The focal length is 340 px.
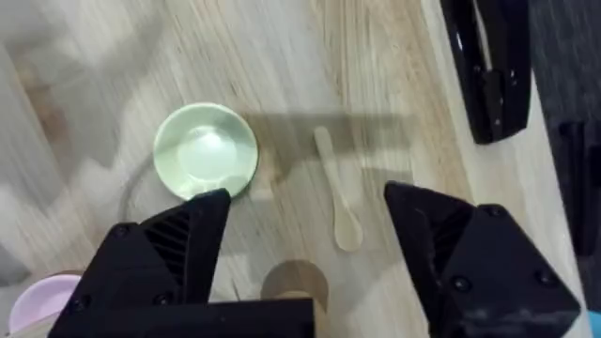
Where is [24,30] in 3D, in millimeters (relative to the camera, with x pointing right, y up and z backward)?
(-209, 100, -256)

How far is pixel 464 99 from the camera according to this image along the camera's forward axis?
30.3 cm

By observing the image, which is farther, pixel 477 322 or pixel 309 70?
pixel 309 70

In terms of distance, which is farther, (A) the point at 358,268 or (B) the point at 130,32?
(A) the point at 358,268

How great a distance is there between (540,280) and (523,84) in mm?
201

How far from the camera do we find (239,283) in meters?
0.295

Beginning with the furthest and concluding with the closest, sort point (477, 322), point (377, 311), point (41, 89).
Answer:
point (377, 311)
point (41, 89)
point (477, 322)

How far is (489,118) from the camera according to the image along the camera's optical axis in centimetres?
29.2

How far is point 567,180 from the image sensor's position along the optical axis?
1349mm

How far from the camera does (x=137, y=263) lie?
0.519ft

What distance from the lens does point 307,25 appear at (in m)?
0.281

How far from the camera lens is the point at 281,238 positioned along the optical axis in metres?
0.296

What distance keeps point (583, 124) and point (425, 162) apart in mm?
1384

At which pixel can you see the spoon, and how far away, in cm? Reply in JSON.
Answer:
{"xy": [337, 199], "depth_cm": 29.8}

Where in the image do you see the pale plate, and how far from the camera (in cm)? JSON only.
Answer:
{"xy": [205, 152], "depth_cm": 27.6}

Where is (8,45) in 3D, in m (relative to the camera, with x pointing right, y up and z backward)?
(-0.220, 0.088, -0.256)

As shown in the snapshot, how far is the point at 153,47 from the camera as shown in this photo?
0.880ft

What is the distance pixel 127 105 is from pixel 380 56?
21.0 centimetres

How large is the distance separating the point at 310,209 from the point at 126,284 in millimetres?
171
